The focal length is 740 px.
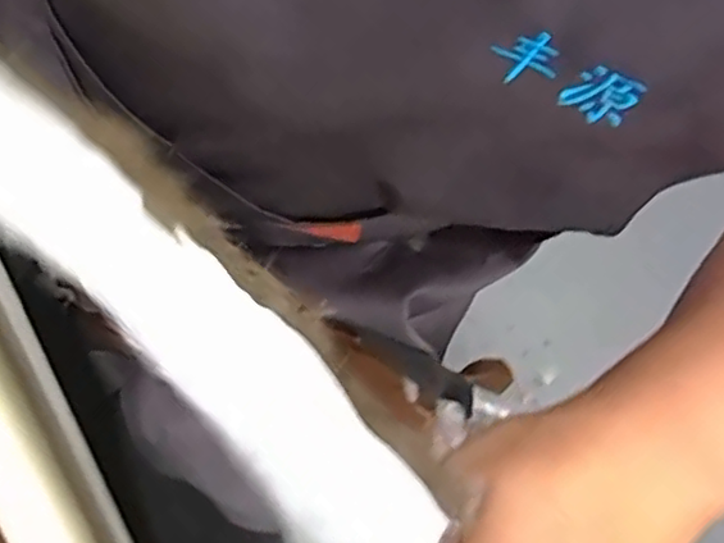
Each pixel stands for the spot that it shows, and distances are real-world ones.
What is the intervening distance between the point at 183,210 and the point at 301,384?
0.191ft

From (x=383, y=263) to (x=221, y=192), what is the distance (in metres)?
0.116

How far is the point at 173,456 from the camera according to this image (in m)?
0.431

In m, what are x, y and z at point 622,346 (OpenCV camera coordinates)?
(0.347, 0.096, 1.116)

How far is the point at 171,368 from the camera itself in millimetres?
203

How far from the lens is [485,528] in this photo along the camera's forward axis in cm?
22.0

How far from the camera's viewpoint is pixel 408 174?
24.5 cm

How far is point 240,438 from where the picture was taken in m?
0.205

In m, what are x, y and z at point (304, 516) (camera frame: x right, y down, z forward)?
(-0.017, 0.065, 0.208)

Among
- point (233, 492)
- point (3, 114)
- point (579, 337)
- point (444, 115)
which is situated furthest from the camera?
point (579, 337)

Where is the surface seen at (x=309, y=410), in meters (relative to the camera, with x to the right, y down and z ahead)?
(-0.015, 0.037, 0.207)

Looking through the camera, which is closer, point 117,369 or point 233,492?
point 233,492

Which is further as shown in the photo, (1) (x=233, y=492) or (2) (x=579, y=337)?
(2) (x=579, y=337)

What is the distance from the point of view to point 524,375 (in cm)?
114.0

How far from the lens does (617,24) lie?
0.186 meters

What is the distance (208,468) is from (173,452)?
0.022 m

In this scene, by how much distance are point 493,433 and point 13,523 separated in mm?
201

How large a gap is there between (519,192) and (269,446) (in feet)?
0.373

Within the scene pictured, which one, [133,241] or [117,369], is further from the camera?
[117,369]

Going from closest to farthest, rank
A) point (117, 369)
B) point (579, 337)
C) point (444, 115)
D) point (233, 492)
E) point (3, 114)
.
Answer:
1. point (3, 114)
2. point (444, 115)
3. point (233, 492)
4. point (117, 369)
5. point (579, 337)

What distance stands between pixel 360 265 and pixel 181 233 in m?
0.234

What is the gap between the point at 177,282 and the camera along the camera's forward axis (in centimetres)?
20.4

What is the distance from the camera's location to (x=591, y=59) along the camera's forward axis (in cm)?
19.3
